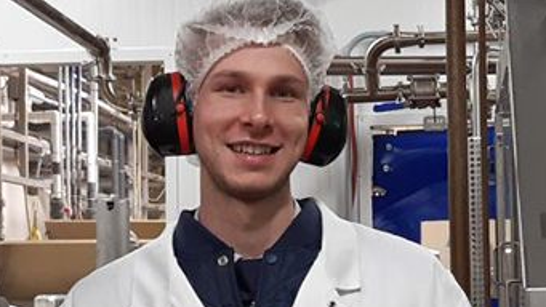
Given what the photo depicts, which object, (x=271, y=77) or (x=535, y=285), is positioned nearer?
(x=271, y=77)

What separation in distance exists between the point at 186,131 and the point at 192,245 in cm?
13

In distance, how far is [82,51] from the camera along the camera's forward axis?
4068 mm

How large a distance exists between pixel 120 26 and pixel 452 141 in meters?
2.52

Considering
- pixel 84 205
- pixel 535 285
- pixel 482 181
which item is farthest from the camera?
pixel 84 205

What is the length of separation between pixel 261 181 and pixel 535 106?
2.19 feet

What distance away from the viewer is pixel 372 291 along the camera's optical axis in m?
1.25

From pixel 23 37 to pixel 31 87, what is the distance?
6.94 ft

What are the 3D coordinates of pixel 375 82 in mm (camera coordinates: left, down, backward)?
(-304, -211, -3338)

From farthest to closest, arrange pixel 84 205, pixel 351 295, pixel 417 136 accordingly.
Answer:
1. pixel 84 205
2. pixel 417 136
3. pixel 351 295

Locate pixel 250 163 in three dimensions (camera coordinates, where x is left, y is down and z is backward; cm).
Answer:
(2, 1, -123)

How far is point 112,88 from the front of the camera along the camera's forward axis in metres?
3.43

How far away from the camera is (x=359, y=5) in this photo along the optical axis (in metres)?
4.12

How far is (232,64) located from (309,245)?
0.73ft

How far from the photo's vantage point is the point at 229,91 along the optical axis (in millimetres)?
1283

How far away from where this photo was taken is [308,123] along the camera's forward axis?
1316mm

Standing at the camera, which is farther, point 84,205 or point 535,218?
point 84,205

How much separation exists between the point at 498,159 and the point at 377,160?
5.04ft

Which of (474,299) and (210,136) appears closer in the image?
(210,136)

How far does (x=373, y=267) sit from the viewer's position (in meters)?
1.28

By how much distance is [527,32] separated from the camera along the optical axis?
1.79 m

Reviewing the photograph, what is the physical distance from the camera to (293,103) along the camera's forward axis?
1.27 meters

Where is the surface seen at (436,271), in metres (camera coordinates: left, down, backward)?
(-0.19, 0.13, -1.28)
